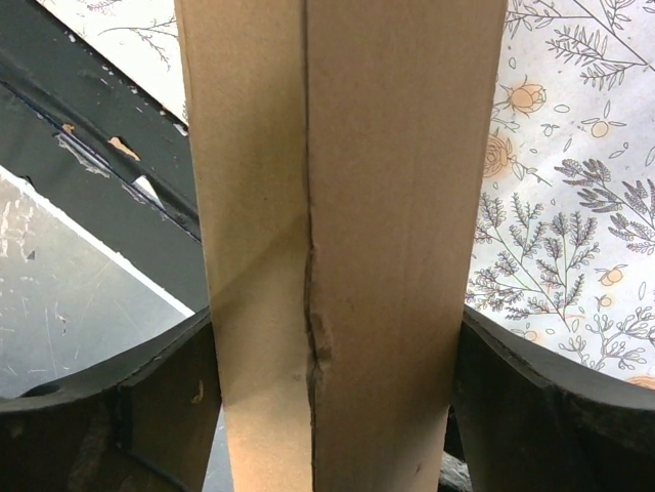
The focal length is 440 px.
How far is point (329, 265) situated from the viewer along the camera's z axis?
3.92 inches

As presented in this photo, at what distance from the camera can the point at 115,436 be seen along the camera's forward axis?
72 mm

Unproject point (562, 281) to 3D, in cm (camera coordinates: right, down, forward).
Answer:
(16.0, 2.4, 29.5)

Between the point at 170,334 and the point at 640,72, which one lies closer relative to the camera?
the point at 170,334

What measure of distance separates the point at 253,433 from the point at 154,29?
25.6 cm

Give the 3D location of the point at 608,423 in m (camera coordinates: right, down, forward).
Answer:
(0.035, 0.022, 0.054)

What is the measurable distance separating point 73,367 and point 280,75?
425mm

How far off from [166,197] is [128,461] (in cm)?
27.2

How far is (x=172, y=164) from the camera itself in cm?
31.4

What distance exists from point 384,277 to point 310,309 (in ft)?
0.06

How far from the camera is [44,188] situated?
34.0 centimetres

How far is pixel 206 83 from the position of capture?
0.317 feet

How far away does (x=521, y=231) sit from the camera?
0.941 ft

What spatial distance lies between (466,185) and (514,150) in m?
0.18

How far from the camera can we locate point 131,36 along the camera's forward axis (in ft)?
0.93

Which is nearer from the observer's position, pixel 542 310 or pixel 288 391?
pixel 288 391

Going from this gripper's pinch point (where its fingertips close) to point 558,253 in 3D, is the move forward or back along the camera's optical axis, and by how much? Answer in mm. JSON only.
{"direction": "forward", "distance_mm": 139}

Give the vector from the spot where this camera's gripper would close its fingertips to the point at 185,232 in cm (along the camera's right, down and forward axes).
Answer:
(-10.9, -3.0, 18.3)

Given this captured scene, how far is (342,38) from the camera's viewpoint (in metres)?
0.08

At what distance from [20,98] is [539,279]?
0.38 metres

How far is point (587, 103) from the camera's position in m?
0.25

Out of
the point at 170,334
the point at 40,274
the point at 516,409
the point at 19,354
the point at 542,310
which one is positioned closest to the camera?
the point at 516,409

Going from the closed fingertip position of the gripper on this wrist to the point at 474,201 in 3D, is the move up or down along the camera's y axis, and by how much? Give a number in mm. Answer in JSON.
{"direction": "up", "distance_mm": 31}

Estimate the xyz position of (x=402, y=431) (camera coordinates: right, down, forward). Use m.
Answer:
(0.021, 0.052, 0.123)

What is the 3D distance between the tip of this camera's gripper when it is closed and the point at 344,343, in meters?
0.04

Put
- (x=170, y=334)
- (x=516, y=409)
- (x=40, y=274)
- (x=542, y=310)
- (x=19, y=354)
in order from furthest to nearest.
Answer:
(x=19, y=354) → (x=40, y=274) → (x=542, y=310) → (x=170, y=334) → (x=516, y=409)

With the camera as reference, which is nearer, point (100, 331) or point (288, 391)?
point (288, 391)
